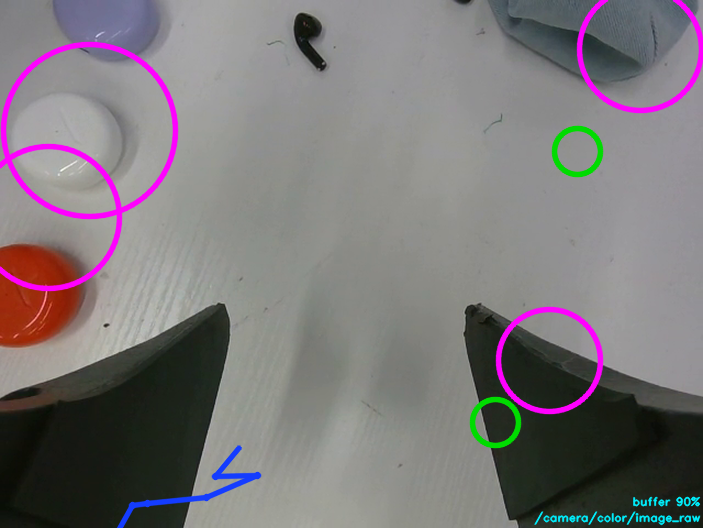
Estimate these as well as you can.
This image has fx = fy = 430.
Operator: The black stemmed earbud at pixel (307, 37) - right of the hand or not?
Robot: no
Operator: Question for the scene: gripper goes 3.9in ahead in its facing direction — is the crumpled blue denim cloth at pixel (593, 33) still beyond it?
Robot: yes
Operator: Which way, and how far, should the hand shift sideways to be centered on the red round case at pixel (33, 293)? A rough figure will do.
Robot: It's 6in to the left.
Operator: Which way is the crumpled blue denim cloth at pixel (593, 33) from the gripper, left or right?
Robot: For the crumpled blue denim cloth at pixel (593, 33), it's right.
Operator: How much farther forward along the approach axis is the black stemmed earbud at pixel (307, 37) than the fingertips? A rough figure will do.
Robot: That'd be 7in.
